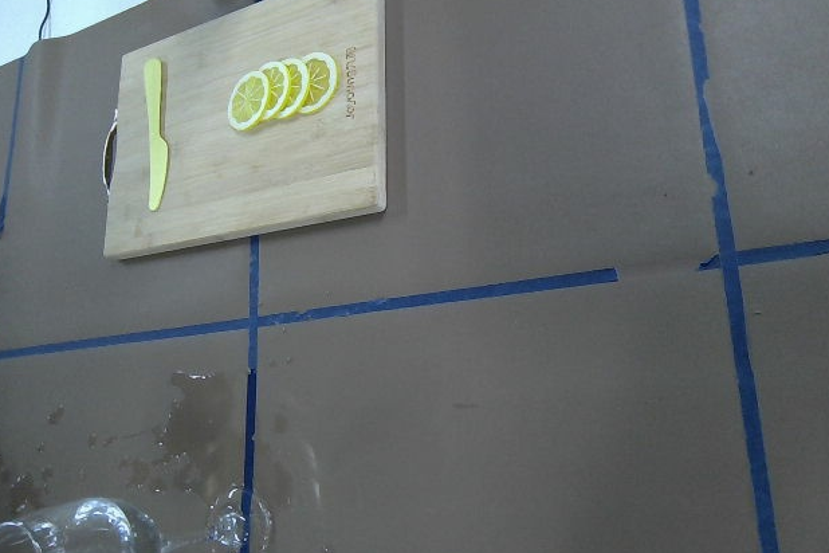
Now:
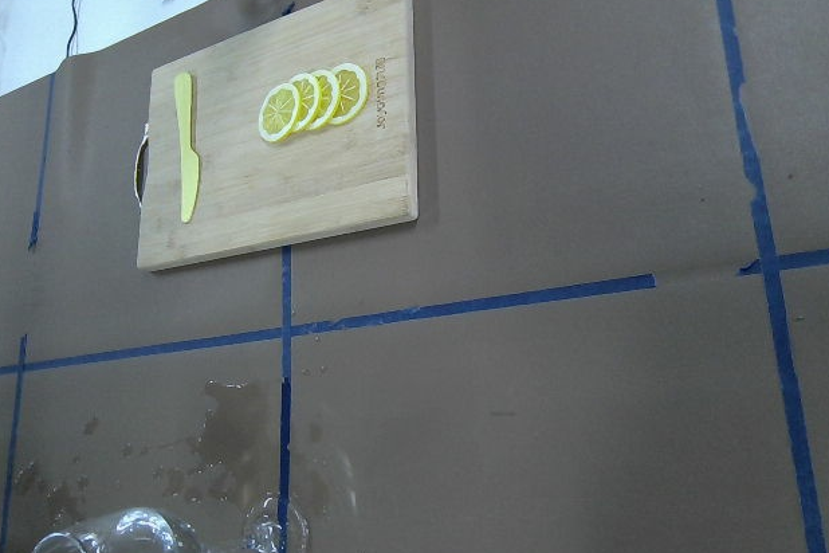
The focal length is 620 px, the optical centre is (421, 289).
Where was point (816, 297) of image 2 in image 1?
[773, 292]
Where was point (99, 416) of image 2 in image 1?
[64, 406]
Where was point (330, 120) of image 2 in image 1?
[299, 109]
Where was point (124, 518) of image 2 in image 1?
[81, 508]
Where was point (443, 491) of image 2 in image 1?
[406, 483]
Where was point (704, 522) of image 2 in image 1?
[660, 514]
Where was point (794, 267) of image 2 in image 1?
[752, 263]
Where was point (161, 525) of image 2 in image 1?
[118, 515]
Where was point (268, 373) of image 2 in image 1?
[235, 364]
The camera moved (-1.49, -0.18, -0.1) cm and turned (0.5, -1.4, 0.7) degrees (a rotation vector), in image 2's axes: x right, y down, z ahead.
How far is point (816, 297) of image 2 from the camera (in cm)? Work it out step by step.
Same point in image 1: (773, 292)
Lens distortion: small
With the camera's turn undone = (773, 292) rotated by (-0.5, 1.4, -0.7) degrees = (793, 293)
Shift in x = 793 - 816 = -23 px
Pixels from centre = 793 - 421 = 372 px
Depth = (focal length * move right - pixels from centre * move ahead) / shift = (620 * (-1.49) - 372 * (-0.1)) / (-23) = (-923.8 - (-37.2)) / (-23) = -886.6 / (-23) = 38.5 cm
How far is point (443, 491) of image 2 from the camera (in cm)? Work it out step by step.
Same point in image 1: (406, 483)
Lens distortion: small
With the camera's turn undone = (406, 483) rotated by (-0.5, 1.4, -0.7) degrees = (424, 489)
Shift in x = 424 - 443 = -19 px
Pixels from centre = 424 - 421 = 3 px
Depth = (focal length * move right - pixels from centre * move ahead) / shift = (620 * (-1.49) - 3 * (-0.1)) / (-19) = (-923.8 - (-0.3)) / (-19) = -923.5 / (-19) = 48.6 cm
